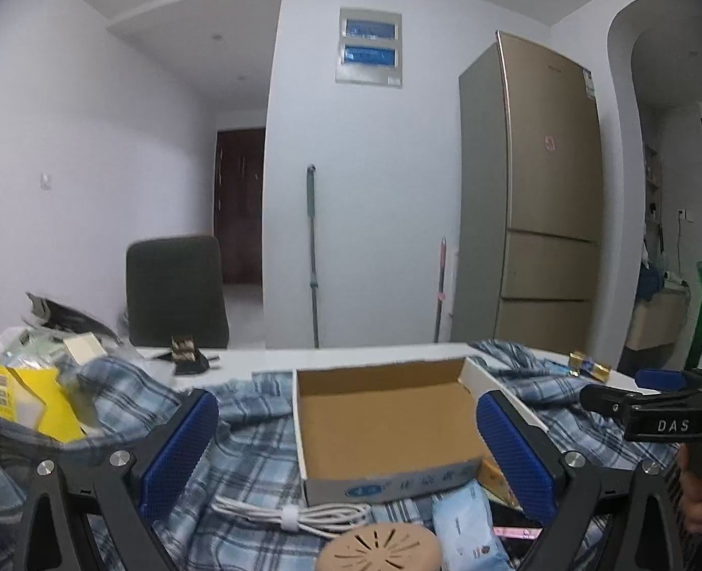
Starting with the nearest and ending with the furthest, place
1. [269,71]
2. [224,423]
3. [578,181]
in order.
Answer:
[224,423] → [578,181] → [269,71]

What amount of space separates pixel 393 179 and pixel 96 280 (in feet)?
6.411

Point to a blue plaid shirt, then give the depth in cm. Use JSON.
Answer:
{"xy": [246, 471], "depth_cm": 24.1}

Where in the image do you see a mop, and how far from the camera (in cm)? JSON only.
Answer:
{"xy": [311, 252], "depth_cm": 143.9}

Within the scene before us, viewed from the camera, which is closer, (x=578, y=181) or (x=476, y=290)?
(x=578, y=181)

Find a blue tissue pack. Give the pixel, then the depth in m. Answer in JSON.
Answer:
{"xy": [467, 530], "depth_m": 0.153}

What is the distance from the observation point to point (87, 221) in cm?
143.1

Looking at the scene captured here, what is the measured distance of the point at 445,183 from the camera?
4.670 feet

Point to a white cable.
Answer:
[297,514]

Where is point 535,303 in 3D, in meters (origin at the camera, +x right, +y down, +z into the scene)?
(0.706, 0.061, 1.047)

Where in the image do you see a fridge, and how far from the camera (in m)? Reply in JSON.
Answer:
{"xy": [536, 188], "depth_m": 0.950}

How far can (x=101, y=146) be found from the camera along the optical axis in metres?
1.435

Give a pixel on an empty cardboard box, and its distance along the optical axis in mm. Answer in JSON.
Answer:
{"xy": [383, 420], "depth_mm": 332}

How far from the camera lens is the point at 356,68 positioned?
1.272m

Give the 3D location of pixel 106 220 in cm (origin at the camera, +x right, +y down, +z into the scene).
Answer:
(-169.3, -48.2, 164.8)

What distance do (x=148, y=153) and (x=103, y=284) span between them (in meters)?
1.199

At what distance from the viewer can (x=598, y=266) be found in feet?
3.409

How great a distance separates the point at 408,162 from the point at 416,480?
1.413 meters

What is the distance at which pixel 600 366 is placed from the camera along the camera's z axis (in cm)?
40.1

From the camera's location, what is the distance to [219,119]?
3.527m

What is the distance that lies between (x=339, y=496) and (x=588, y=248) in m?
1.324

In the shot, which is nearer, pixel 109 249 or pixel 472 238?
pixel 472 238

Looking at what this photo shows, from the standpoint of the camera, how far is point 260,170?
371.0 cm
